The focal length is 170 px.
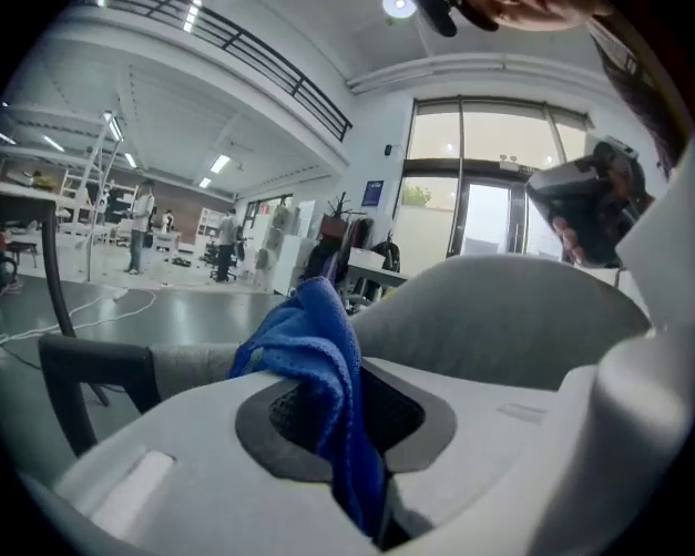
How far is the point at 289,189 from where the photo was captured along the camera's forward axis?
401.6 cm

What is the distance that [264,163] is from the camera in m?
3.212

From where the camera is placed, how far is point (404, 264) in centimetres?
243.5

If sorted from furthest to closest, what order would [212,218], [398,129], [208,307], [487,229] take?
1. [212,218]
2. [398,129]
3. [487,229]
4. [208,307]

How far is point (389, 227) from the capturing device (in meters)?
2.127

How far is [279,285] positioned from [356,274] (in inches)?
66.53

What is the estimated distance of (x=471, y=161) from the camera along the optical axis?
186.2 centimetres

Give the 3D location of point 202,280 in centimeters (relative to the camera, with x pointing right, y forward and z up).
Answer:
(-291.5, 273.5, -6.3)

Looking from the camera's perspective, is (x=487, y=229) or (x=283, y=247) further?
(x=283, y=247)

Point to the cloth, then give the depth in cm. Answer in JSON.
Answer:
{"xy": [320, 360], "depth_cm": 8.8}

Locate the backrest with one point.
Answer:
[502, 318]

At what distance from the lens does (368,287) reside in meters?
2.041

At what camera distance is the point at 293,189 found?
3951mm

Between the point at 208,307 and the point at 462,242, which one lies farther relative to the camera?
the point at 462,242

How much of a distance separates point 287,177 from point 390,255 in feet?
11.456

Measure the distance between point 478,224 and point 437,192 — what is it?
31.12 inches

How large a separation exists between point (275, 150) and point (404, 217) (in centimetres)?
280.2

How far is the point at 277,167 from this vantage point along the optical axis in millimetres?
3387

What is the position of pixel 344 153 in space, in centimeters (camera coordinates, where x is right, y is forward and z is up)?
(-5.2, 260.7, 225.2)
